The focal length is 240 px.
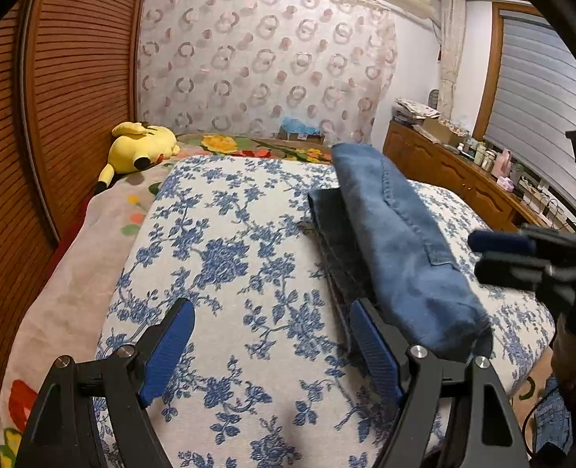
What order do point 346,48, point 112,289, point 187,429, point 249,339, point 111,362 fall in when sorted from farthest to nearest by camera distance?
point 346,48 → point 112,289 → point 249,339 → point 187,429 → point 111,362

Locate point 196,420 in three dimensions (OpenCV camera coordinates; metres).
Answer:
(-0.052, 0.110, 0.107)

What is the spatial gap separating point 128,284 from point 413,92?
248.6 cm

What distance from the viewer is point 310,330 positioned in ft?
0.583

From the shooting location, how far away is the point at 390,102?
1850mm

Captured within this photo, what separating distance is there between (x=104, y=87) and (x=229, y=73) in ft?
3.973

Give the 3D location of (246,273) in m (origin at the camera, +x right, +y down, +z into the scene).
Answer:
(-0.036, 0.035, 0.211)

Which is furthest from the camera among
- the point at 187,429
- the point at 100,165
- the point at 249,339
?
the point at 100,165

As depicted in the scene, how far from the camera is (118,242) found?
0.493 m

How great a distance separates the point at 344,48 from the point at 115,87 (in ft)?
5.542

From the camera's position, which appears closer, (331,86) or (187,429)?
(187,429)

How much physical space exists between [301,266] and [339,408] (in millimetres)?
133

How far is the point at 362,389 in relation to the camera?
0.469 ft

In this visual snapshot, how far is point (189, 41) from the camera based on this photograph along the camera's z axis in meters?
1.311

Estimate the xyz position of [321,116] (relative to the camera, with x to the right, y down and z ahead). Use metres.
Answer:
(0.286, -0.973, 1.864)

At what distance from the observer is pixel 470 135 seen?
1.448 meters

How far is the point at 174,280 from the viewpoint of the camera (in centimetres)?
18.7

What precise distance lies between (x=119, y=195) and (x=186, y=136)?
2.286 ft

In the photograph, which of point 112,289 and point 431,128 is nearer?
point 112,289

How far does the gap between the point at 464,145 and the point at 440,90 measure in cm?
56.4

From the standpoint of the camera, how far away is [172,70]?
1.434 meters

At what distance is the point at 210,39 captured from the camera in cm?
133.9

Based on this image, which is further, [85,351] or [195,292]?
[85,351]
